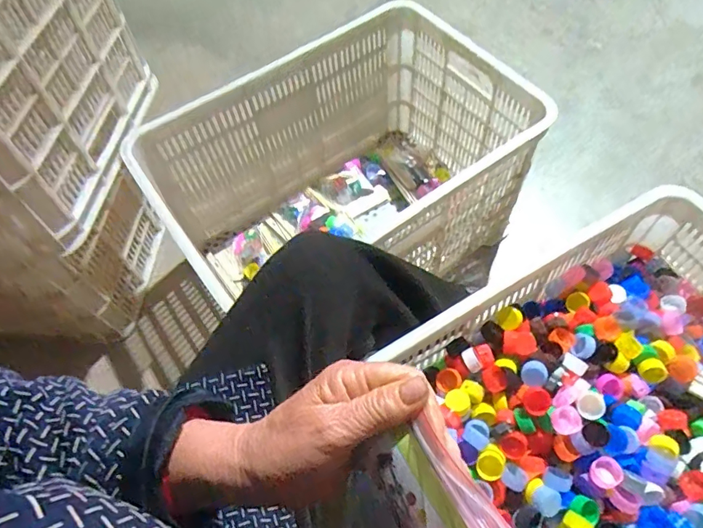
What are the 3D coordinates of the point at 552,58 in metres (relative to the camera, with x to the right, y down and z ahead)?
(0.502, -0.511, 1.185)

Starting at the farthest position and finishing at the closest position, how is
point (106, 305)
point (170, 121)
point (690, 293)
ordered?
point (106, 305), point (170, 121), point (690, 293)

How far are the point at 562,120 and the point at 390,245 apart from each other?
650 mm

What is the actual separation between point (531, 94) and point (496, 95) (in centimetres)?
9.3

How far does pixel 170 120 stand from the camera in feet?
2.563

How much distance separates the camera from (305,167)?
1017 millimetres

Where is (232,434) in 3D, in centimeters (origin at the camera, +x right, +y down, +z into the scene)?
(-7.1, 10.2, 28.4)

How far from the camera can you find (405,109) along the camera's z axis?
1.066 metres

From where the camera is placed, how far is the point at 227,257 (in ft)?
3.254

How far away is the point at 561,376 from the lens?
59.7 cm

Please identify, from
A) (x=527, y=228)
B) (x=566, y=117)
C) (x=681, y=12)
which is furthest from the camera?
(x=681, y=12)

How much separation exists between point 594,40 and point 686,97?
259mm

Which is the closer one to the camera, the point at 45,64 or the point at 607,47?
the point at 45,64

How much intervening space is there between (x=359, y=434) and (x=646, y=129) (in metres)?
1.141

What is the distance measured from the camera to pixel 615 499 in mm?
531

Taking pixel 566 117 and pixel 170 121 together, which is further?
pixel 566 117

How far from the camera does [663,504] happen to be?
1.801 ft

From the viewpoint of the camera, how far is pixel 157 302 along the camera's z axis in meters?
0.962

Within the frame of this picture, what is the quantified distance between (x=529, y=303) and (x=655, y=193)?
0.226 meters

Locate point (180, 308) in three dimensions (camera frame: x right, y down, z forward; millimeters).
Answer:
(-346, 91, 977)

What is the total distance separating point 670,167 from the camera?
1037 millimetres

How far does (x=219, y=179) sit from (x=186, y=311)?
0.276 metres

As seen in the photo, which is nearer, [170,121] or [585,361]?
[585,361]
